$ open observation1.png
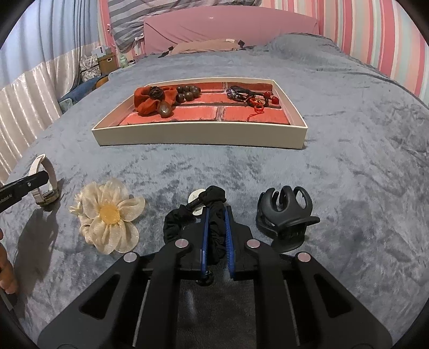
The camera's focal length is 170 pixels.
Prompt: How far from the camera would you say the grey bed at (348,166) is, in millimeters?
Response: ~170 millimetres

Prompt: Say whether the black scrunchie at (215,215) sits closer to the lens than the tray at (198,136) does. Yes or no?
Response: Yes

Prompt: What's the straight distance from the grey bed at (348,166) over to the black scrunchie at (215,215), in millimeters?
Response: ~194 millimetres

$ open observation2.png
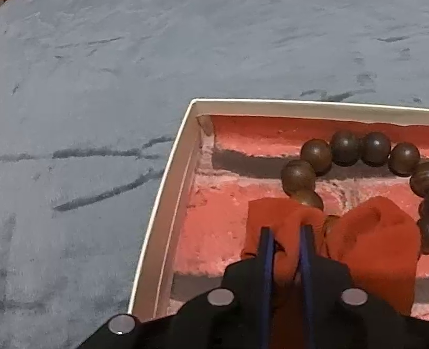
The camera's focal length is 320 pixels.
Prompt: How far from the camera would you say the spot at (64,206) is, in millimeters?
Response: ~200 millimetres

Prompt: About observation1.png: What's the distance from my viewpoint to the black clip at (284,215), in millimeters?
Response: ~107 millimetres

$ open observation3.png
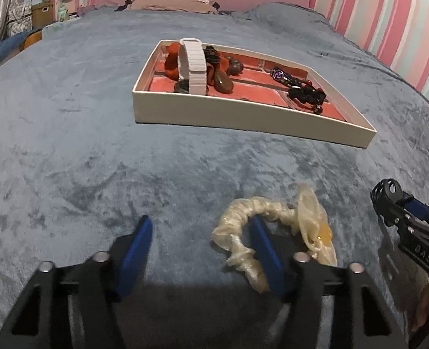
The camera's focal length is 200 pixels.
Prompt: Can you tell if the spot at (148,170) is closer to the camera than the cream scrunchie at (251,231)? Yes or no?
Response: No

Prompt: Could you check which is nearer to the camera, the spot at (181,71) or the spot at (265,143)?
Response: The spot at (265,143)

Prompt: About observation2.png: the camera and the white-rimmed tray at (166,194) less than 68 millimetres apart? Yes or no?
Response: No

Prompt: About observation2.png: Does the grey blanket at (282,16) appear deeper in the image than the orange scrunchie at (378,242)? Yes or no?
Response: Yes

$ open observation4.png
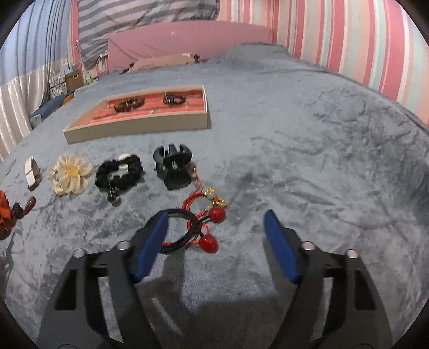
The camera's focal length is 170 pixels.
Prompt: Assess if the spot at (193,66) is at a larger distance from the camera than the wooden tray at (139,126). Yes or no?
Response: Yes

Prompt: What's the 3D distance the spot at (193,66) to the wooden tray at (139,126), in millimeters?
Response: ~1107 millimetres

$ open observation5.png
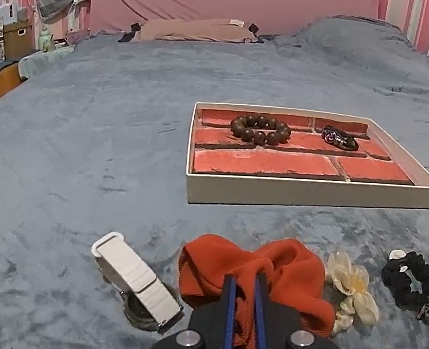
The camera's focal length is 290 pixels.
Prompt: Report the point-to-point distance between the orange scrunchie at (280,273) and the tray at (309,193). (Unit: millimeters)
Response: ~192 millimetres

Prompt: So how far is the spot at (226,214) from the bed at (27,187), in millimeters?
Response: ~255 millimetres

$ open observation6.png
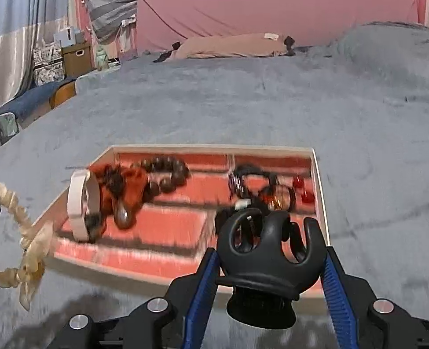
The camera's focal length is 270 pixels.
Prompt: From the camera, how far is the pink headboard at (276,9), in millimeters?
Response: ~1516 millimetres

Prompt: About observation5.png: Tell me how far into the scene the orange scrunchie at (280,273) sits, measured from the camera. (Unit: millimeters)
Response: ~126 millimetres

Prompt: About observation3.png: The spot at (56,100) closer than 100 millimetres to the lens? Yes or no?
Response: No

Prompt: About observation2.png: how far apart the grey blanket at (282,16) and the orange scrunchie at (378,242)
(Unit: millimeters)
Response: ~280 millimetres

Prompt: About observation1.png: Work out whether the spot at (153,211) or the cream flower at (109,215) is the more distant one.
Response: The spot at (153,211)

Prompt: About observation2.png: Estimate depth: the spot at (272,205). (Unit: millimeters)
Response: ~129 millimetres

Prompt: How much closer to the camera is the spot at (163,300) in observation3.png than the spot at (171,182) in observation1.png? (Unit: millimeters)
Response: 77 millimetres

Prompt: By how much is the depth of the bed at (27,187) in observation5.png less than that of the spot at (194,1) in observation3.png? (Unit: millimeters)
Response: 850 millimetres

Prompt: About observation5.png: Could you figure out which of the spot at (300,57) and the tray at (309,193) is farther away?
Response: The spot at (300,57)

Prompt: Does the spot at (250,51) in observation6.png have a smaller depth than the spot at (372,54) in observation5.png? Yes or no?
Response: No

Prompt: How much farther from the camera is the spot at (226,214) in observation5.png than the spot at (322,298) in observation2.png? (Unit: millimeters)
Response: 220 millimetres

